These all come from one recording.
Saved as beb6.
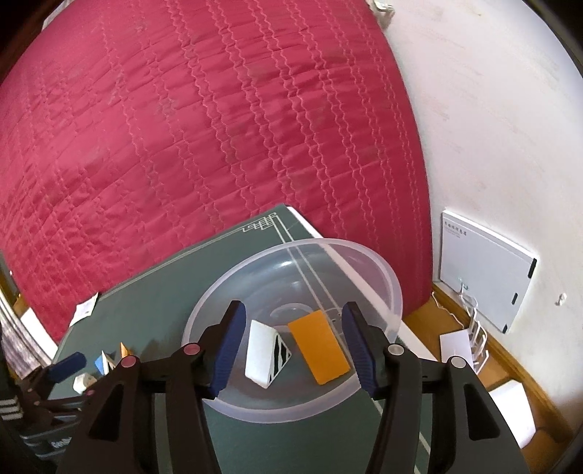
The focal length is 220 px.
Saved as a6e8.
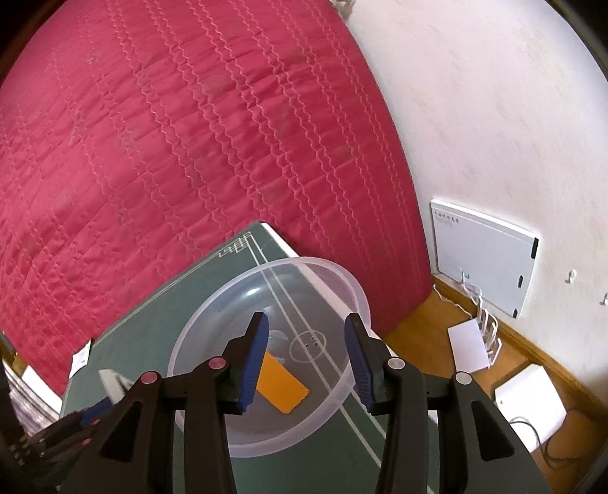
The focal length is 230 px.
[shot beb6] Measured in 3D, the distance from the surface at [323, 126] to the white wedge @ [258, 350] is 538 millimetres.
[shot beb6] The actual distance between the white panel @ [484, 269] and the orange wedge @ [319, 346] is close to 722 millimetres.
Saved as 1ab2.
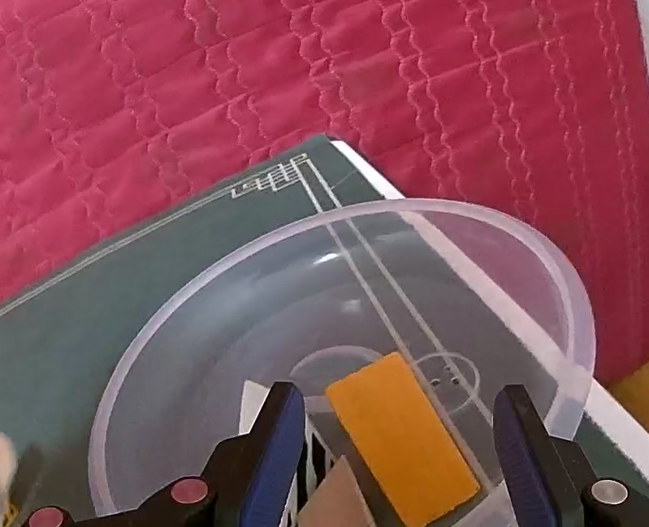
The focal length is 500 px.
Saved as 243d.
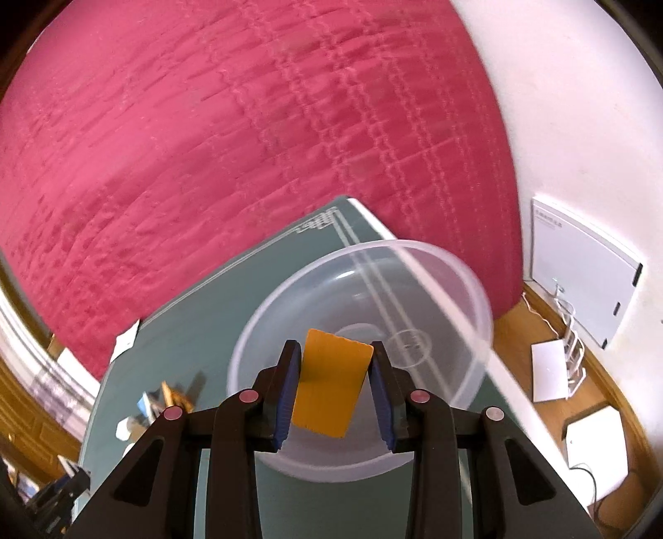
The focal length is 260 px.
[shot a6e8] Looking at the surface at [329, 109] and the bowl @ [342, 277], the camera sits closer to the bowl @ [342, 277].
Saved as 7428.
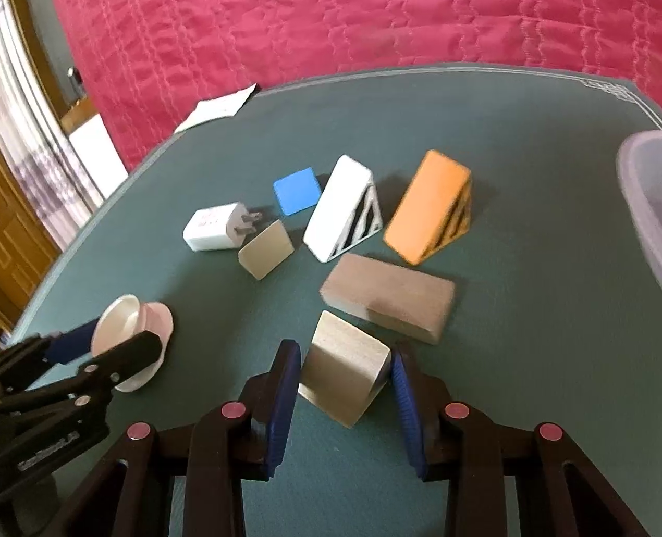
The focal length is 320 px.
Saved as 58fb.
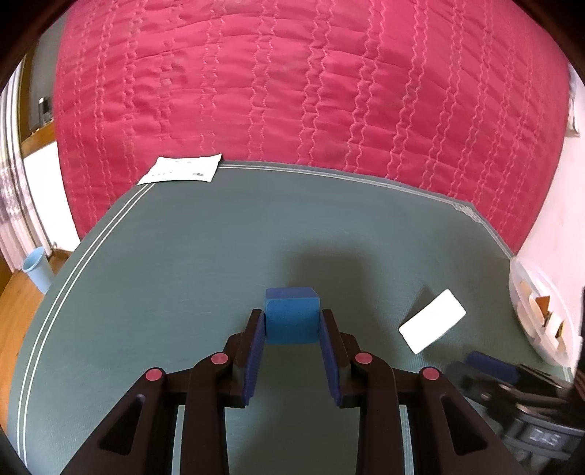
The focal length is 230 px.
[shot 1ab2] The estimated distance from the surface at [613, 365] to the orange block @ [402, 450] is 901 millimetres.
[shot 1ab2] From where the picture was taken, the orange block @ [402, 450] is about 159 millimetres away.
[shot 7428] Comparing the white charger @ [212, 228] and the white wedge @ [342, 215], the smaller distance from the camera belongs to the white wedge.
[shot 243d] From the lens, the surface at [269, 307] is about 271 millimetres away.
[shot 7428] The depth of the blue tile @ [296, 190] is 222 millimetres.
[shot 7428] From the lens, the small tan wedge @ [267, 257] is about 187 millimetres away.
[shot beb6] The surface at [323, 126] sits 520 millimetres from the camera.
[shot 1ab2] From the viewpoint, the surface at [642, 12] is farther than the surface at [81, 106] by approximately 84 millimetres.
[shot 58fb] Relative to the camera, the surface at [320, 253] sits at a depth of 243 millimetres.
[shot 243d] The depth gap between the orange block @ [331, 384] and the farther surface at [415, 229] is 475 millimetres.
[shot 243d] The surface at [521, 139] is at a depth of 474 millimetres.
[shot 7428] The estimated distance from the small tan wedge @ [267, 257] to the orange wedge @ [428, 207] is 96 millimetres.
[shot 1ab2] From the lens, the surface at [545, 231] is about 678 millimetres away.
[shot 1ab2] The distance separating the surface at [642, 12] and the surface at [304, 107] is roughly 537 millimetres.
